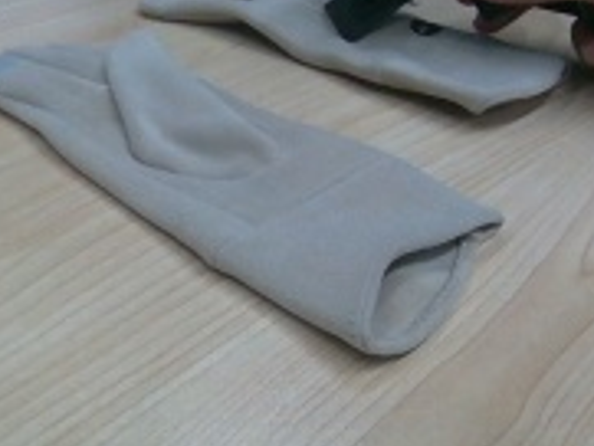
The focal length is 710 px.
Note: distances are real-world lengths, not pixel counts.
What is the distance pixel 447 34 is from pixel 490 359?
227 mm

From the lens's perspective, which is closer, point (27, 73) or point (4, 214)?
point (4, 214)

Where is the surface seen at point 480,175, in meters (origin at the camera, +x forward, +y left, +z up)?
(0.275, -0.067, 0.018)

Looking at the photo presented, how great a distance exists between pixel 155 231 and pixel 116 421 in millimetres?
83

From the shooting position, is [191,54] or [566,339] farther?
[191,54]

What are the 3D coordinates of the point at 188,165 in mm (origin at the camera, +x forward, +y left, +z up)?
(269, 42, 22)

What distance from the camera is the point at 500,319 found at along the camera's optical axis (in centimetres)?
20.6

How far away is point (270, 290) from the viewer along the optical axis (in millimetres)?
209

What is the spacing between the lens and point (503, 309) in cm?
21.0

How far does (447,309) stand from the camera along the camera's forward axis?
0.683 feet

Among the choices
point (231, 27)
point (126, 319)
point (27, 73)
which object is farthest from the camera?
point (231, 27)

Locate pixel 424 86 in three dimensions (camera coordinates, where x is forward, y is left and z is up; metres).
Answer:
(0.321, -0.054, 0.059)

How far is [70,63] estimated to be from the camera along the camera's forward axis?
326 millimetres

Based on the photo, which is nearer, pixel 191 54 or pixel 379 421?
pixel 379 421

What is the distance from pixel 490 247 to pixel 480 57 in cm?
14.5

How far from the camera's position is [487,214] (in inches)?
9.64

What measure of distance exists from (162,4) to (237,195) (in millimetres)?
204

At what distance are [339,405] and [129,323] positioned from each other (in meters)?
0.062

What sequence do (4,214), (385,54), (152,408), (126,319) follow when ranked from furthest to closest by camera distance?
1. (385,54)
2. (4,214)
3. (126,319)
4. (152,408)

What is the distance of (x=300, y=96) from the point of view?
330 millimetres

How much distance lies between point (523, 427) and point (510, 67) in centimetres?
20.9

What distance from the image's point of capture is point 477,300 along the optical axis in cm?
21.3

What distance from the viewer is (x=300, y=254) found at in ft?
0.744
